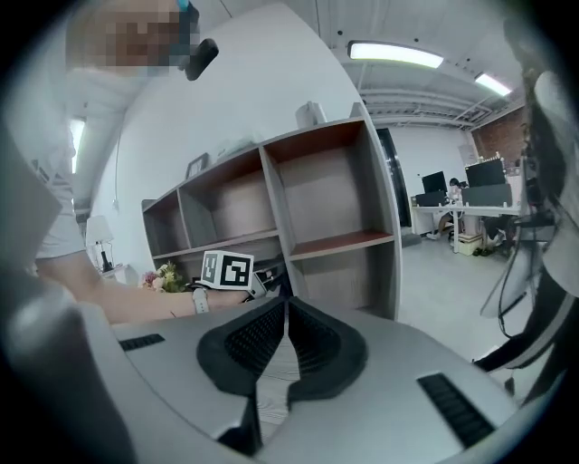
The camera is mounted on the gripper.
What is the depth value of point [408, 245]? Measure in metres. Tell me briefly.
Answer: The depth is 2.29 m.
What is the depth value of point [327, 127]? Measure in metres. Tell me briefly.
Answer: The depth is 0.26 m.
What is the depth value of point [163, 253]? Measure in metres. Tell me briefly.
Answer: The depth is 0.51 m.
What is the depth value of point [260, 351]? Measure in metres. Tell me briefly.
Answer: The depth is 0.07 m.
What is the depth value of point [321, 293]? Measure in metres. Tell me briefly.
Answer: The depth is 0.45 m.
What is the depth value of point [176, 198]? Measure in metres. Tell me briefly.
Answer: The depth is 0.44 m.
